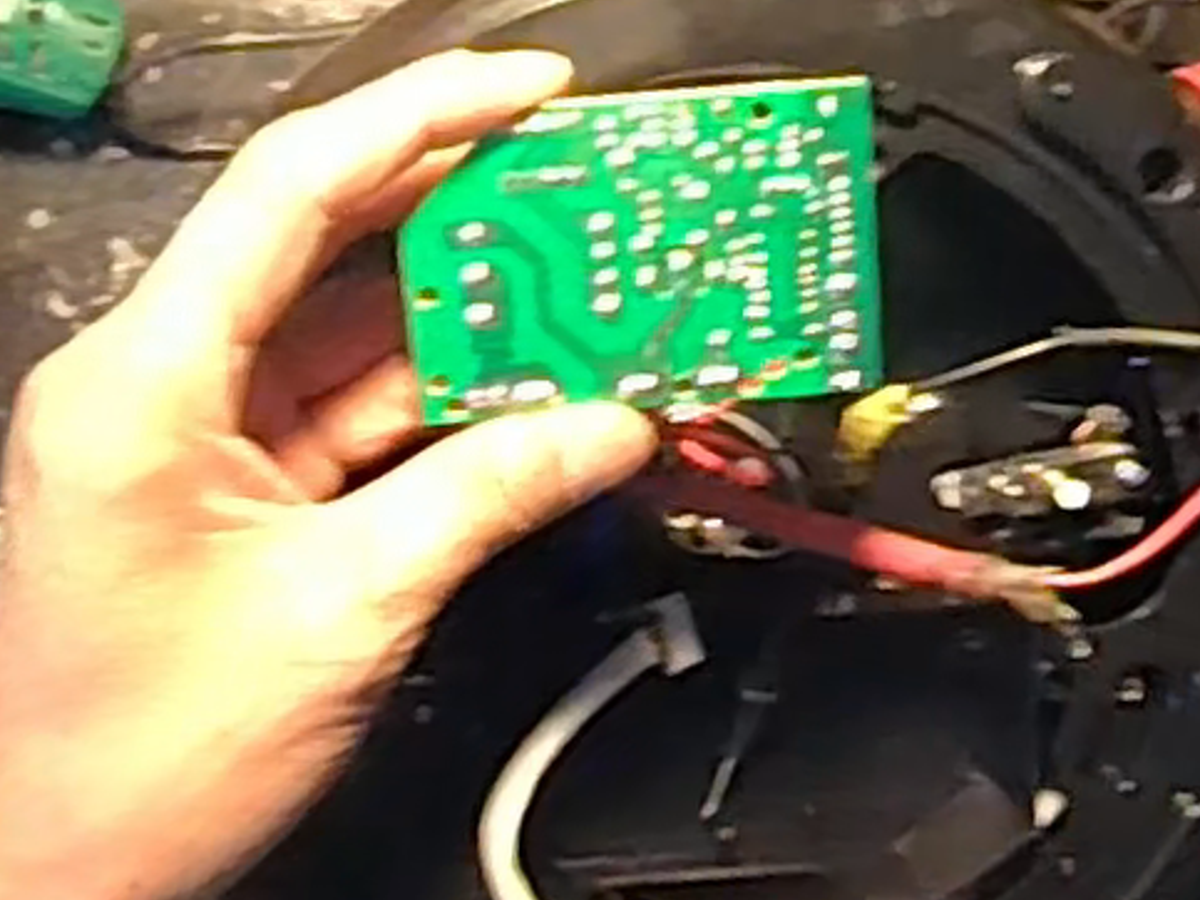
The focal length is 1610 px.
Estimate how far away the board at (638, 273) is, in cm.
27.9
